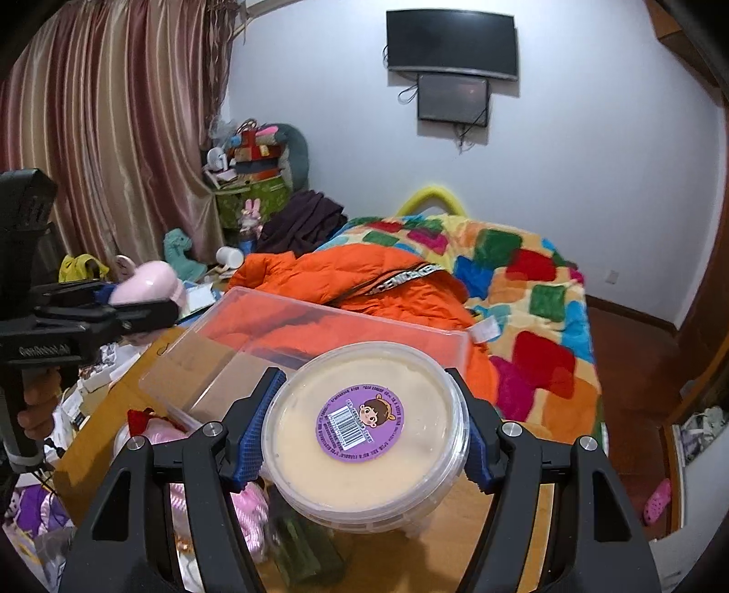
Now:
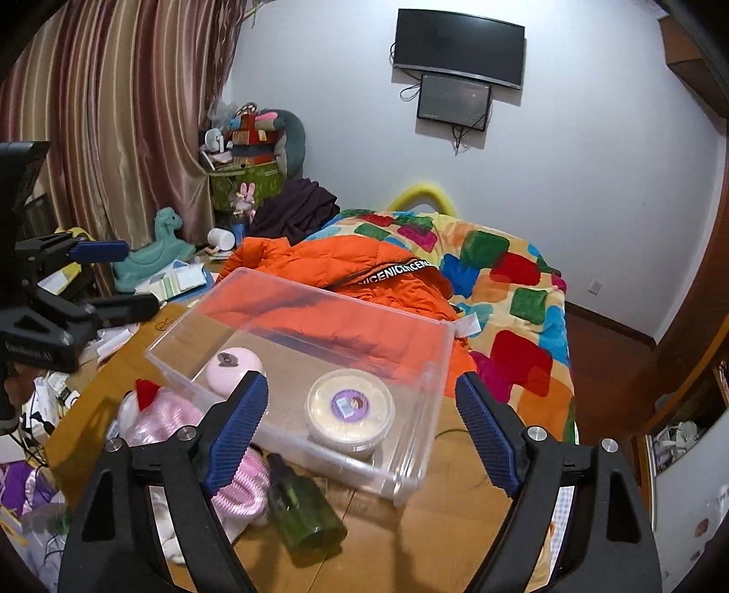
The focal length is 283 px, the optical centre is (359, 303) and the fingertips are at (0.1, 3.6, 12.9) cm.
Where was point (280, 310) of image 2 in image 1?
[282, 329]
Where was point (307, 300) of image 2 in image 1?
[310, 316]
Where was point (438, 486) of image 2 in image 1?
[453, 514]
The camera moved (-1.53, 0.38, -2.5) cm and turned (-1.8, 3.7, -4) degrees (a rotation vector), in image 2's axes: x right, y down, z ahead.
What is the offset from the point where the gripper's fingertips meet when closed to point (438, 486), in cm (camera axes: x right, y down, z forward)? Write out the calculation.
Match in image 1: (453, 514)
Lens distortion: too large to triangulate
Estimated depth ≈ 21.5 cm
Right of the camera ≈ 7.4 cm
Down from the camera ≈ 17.1 cm
From the fingertips = (right, down, depth) - fingertips = (7.4, 17.1, 21.5) - (0.1, 3.6, 12.9) = (7.3, 13.5, 8.6) cm
Is that point where the fingertips would close? no
